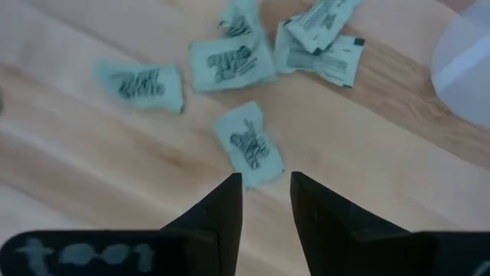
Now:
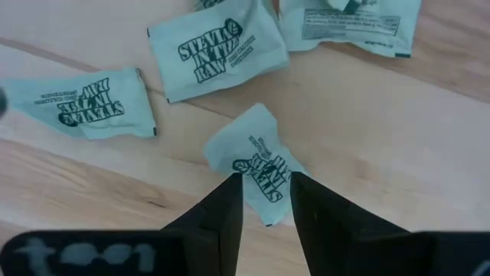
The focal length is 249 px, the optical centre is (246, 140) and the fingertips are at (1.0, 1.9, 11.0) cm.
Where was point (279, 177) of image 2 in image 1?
[260, 152]
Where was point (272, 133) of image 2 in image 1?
[259, 121]
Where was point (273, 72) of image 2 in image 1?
[265, 83]
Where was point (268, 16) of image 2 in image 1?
[267, 49]
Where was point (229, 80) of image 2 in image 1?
[235, 83]
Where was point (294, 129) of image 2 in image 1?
[273, 122]
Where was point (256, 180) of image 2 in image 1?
[244, 153]
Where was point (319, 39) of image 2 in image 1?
[296, 67]
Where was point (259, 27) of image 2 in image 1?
[260, 54]
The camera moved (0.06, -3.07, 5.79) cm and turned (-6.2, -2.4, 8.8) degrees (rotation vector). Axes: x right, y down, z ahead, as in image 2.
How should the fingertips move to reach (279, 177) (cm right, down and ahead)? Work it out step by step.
Match in image 1: (260, 152)
Lens distortion: small
Corrected for the turn = (260, 152) rotated by (6.2, 2.4, -8.8) degrees = (270, 122)
Parallax in y = 122 − 177 = -55 px
Pixels from centre = 122 − 140 = -18 px
Depth = (focal length × move down − pixels from centre × move ahead) ÷ parallax = (249 × (-3.07) − (-18) × 5.79) ÷ (-55) = (-764.43 − (-104.22)) ÷ (-55) = -660.21 ÷ (-55) = 12.0 cm
Right of the camera = (x − centre x) × depth ÷ focal length = (279 − 246) × 12.0 ÷ 249 = 1.6 cm
Down from the camera = (y − centre y) × depth ÷ focal length = (177 − 140) × 12.0 ÷ 249 = 1.8 cm
From the fingertips = (right, down, depth) − fingertips = (1.6, 1.8, 12.0) − (1.0, 1.9, 11.0) = (0.6, -0.1, 1.0) cm
Between the fingers? maybe
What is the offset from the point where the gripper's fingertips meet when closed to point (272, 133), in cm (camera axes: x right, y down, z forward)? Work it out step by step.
Match in image 1: (259, 121)
Lens distortion: small
Corrected for the turn = (259, 121) rotated by (6.2, 2.4, -8.8) degrees = (265, 91)
Parallax in y = 91 − 133 = -42 px
Pixels from centre = 91 − 140 = -49 px
Depth = (focal length × move down − pixels from centre × move ahead) ÷ parallax = (249 × (-3.07) − (-49) × 5.79) ÷ (-42) = (-764.43 − (-283.71)) ÷ (-42) = -480.72 ÷ (-42) = 11.4 cm
Right of the camera = (x − centre x) × depth ÷ focal length = (272 − 246) × 11.4 ÷ 249 = 1.2 cm
Down from the camera = (y − centre y) × depth ÷ focal length = (133 − 140) × 11.4 ÷ 249 = -0.3 cm
From the fingertips = (right, down, depth) − fingertips = (1.2, -0.3, 11.4) − (1.0, 1.9, 11.0) = (0.2, -2.2, 0.4) cm
Between the fingers? no
